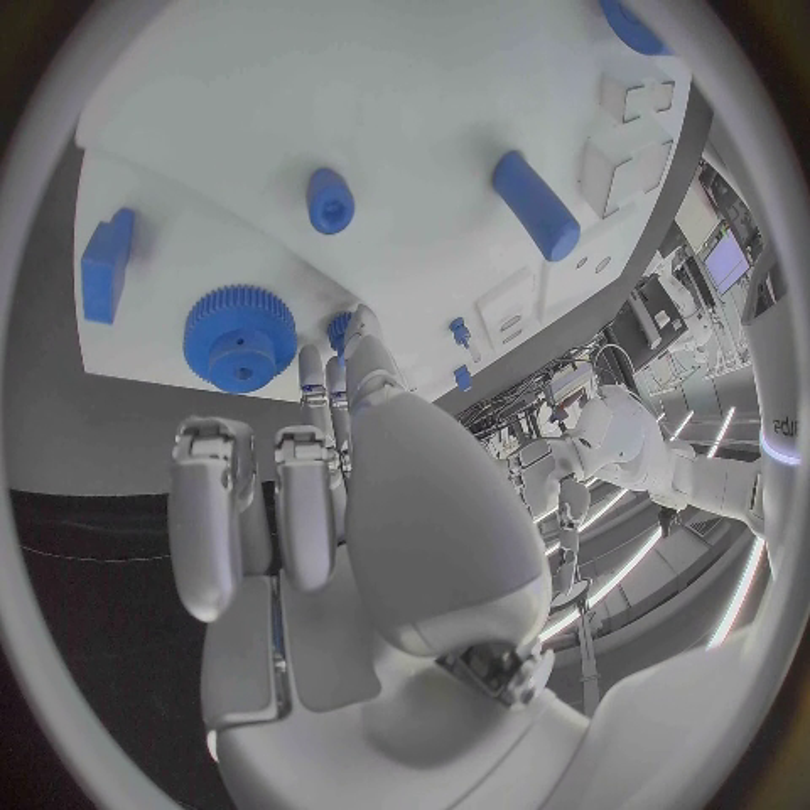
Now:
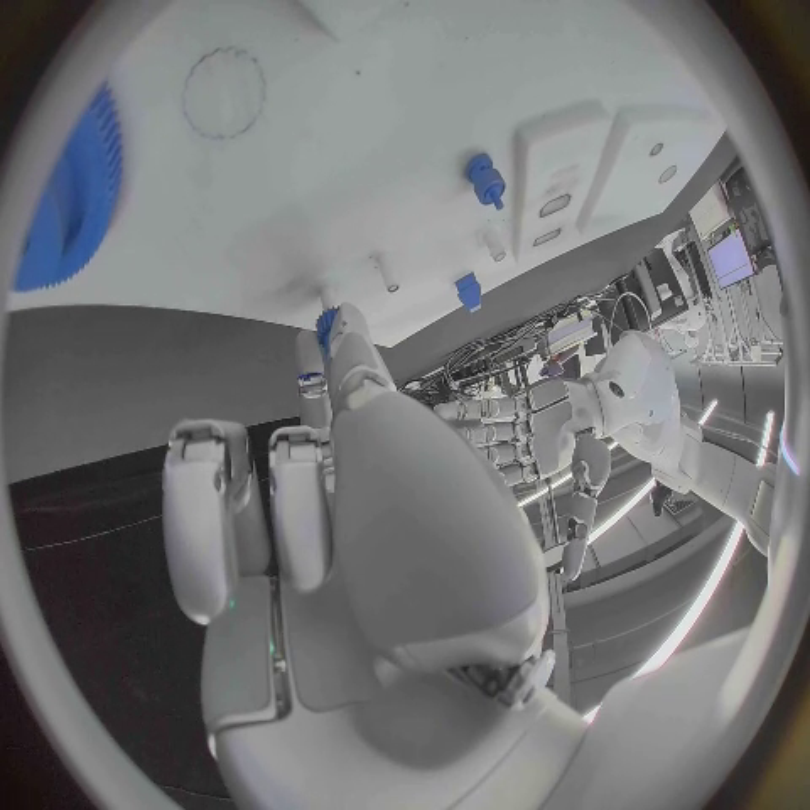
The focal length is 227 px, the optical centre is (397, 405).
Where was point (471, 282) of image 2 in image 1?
[464, 371]
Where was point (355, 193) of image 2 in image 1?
[392, 350]
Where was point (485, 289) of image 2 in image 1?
[473, 373]
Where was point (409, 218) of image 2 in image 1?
[419, 353]
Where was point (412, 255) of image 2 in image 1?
[422, 367]
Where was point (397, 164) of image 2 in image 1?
[412, 335]
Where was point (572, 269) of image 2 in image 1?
[551, 337]
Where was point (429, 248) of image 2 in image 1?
[432, 362]
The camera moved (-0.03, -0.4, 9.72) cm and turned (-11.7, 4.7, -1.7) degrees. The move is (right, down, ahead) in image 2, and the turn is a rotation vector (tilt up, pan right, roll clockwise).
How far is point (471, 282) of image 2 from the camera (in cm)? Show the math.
In image 1: (464, 371)
Lens distortion: too large to triangulate
Estimated depth ≈ 17.9 cm
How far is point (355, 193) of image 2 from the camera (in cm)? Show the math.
In image 1: (392, 350)
Lens distortion: too large to triangulate
Estimated depth ≈ 7.8 cm
